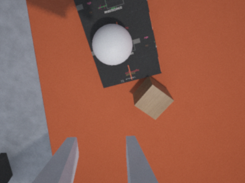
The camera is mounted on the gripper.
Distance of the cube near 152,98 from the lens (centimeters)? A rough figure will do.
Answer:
35 cm or so.
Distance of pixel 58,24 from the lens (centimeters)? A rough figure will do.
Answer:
34 cm or so.
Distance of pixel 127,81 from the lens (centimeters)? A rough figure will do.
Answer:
37 cm or so.
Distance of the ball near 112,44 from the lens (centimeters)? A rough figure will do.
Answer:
28 cm or so.
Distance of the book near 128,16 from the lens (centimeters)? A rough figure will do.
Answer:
33 cm or so.
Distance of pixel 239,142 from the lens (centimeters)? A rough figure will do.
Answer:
45 cm or so.
